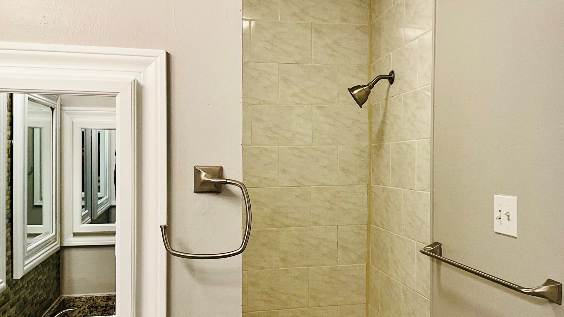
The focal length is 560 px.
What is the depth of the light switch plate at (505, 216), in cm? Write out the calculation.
Edge pixels: (505, 195), (505, 234)
True size: about 11.3 cm
Size in pixels = 234 - 195 = 39 px
Distance = focal length * true size / size in pixels = 560 * 11.3 / 39 = 162.3 cm
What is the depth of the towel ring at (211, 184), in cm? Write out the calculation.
Edge pixels: (206, 165), (206, 259)
True size: about 18.2 cm
Size in pixels = 259 - 165 = 94 px
Distance = focal length * true size / size in pixels = 560 * 18.2 / 94 = 108.4 cm
